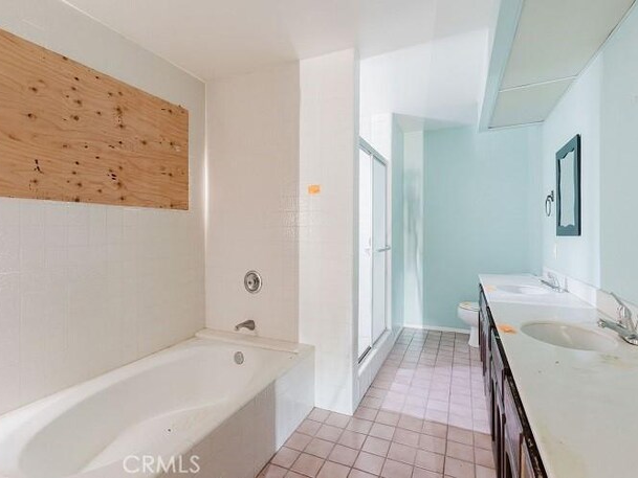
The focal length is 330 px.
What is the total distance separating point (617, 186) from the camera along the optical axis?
156 centimetres

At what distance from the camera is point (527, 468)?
2.68ft

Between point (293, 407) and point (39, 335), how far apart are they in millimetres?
1418

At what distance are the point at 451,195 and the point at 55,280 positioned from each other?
12.3 feet

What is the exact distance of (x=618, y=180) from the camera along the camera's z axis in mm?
1550

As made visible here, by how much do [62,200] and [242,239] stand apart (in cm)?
114

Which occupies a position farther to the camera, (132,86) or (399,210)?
(399,210)

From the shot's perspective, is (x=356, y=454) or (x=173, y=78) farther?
(x=173, y=78)

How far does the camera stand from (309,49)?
7.21ft

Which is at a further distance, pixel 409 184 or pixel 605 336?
pixel 409 184

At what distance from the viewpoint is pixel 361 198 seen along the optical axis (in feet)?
10.0

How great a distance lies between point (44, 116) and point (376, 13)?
1816 mm

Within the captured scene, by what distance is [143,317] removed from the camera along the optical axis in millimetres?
2197

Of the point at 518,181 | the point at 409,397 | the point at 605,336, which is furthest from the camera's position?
the point at 518,181

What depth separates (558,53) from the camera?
1732 mm

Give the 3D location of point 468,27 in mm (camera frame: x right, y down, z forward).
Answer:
(896, -1266, 1974)

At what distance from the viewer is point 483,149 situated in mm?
3771

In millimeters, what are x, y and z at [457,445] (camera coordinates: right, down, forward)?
(794, 1185, 1893)

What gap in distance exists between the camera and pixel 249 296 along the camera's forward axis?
8.42 feet

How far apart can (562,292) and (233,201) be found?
248 centimetres

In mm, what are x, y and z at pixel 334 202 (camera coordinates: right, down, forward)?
(107, -250, 2257)

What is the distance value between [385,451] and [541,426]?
133cm

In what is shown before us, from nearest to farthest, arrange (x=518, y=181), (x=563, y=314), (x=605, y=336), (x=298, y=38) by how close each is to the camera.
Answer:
(x=605, y=336)
(x=563, y=314)
(x=298, y=38)
(x=518, y=181)
